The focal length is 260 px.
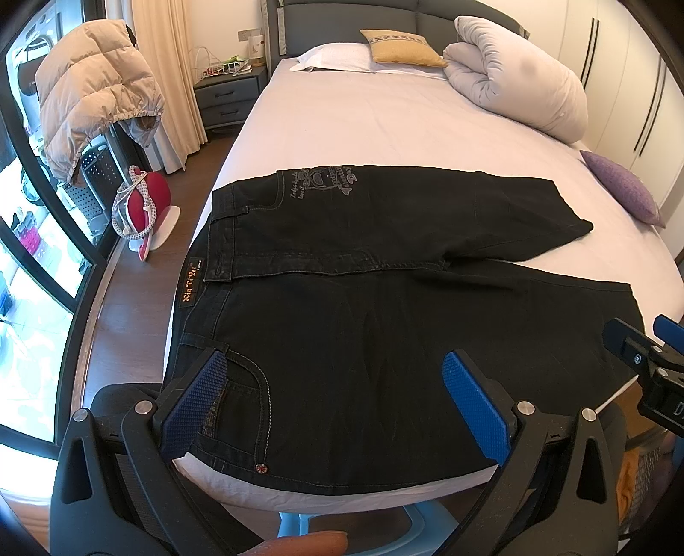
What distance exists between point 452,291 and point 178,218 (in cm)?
121.8

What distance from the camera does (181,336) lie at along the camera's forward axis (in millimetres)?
244

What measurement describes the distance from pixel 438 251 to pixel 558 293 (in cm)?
20.7

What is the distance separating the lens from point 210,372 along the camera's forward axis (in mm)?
96

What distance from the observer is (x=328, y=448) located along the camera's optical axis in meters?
0.195

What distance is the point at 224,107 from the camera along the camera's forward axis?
1.247 meters

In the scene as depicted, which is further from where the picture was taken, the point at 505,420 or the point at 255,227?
the point at 255,227

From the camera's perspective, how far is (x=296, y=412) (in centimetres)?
21.1

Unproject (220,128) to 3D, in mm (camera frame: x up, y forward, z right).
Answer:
(970, 1392, -746)

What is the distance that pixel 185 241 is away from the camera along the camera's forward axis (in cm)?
101.1

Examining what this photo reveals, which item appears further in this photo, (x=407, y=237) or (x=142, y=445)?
(x=407, y=237)

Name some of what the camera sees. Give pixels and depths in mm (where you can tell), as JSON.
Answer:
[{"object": "nightstand", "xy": [227, 94], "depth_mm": 1179}, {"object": "puffer jacket", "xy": [90, 90]}]

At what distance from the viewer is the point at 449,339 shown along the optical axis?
0.830ft

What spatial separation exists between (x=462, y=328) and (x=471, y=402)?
0.197m

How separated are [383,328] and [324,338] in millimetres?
59

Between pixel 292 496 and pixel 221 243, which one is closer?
pixel 292 496

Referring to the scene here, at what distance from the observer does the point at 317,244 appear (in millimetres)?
311

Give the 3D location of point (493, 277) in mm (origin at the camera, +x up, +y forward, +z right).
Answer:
(1, 293, 199)
